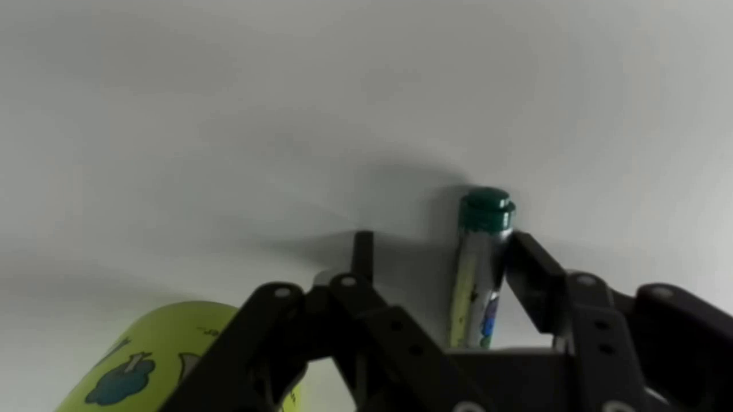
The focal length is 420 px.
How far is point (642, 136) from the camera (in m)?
0.154
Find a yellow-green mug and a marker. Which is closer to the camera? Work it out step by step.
Yellow-green mug: at (130, 381), depth: about 13.1 cm
Marker: at (487, 212), depth: about 15.2 cm
Depths: 13.1 < 15.2
Closer to the camera: yellow-green mug
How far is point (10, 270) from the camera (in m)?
0.167
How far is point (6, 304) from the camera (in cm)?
17.3
